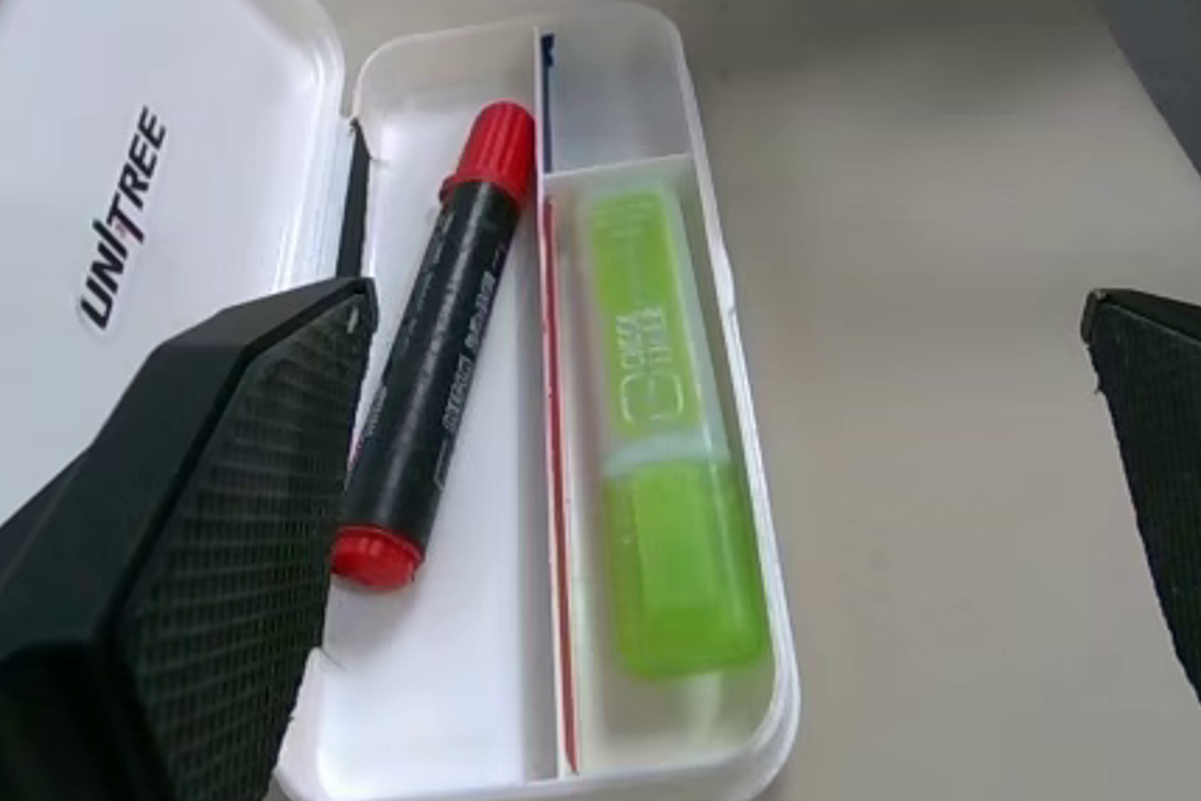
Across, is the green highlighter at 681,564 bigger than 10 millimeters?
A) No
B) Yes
B)

